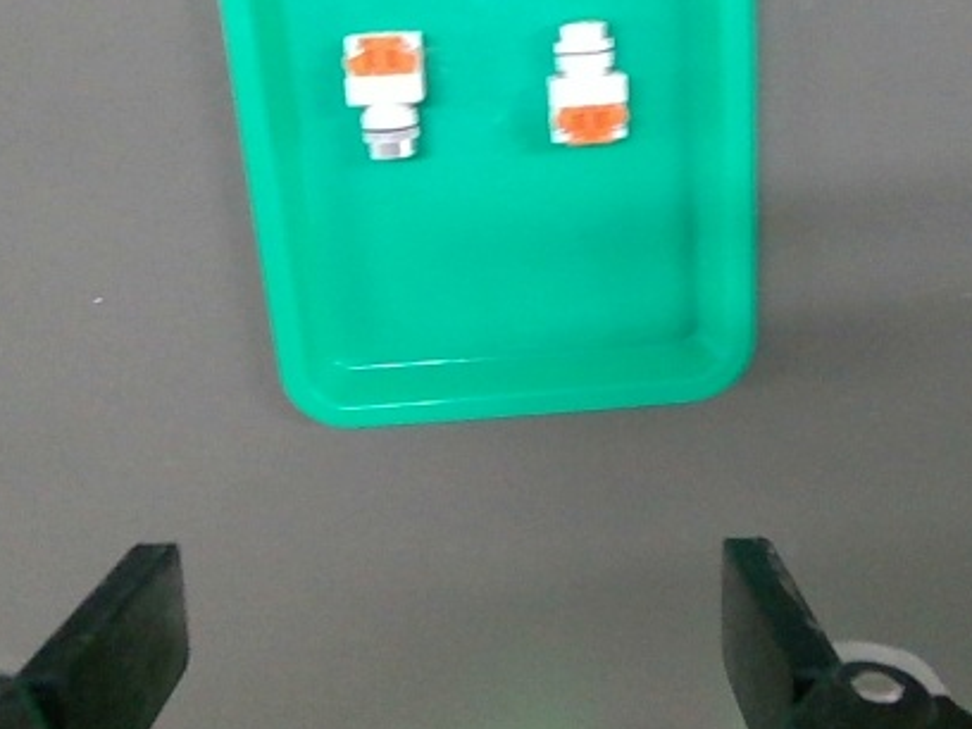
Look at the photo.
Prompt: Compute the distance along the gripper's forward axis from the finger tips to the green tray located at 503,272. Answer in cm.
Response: 36.6 centimeters

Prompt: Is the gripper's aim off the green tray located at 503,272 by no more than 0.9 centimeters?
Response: no

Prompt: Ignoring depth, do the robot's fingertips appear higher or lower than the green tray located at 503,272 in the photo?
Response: lower

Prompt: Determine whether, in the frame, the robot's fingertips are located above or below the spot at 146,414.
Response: below

